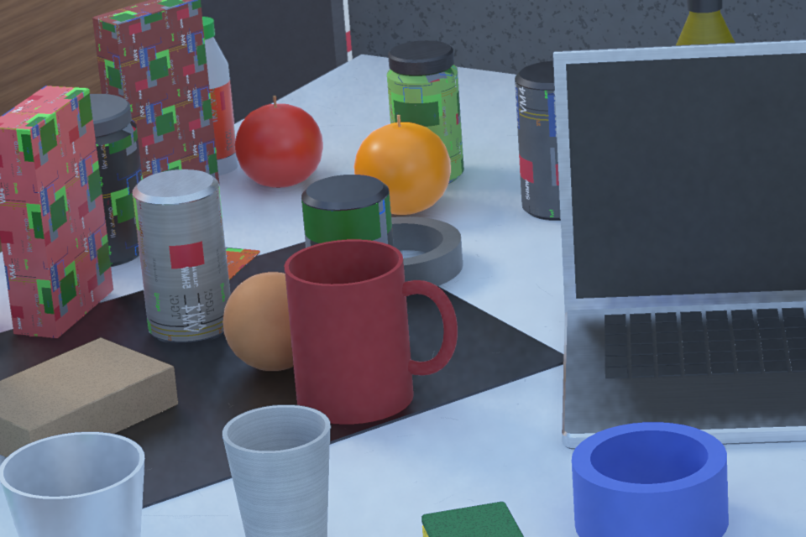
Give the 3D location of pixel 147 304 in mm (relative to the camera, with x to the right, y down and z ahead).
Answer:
(-197, 28, 2043)

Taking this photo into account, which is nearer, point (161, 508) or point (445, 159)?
point (161, 508)

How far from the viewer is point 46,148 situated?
6.645 ft

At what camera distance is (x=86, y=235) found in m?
2.096

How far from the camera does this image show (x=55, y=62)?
261.0 cm

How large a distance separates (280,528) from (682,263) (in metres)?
0.477

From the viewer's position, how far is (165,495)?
1808mm

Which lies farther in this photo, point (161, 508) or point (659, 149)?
point (659, 149)

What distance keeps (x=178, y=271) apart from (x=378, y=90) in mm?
606

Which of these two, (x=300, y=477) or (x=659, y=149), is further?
(x=659, y=149)

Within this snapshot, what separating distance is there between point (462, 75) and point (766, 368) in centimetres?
77.0

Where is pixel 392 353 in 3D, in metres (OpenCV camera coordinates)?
(-0.007, 0.060, 1.883)

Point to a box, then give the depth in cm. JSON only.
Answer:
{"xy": [52, 212], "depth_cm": 204.2}

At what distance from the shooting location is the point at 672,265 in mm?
2011

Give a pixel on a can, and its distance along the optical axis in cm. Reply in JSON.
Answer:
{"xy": [182, 255], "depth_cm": 200.6}

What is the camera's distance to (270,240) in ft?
7.320

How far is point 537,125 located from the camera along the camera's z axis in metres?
2.194

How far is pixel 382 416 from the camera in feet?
6.212

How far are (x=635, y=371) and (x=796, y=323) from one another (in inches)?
5.53
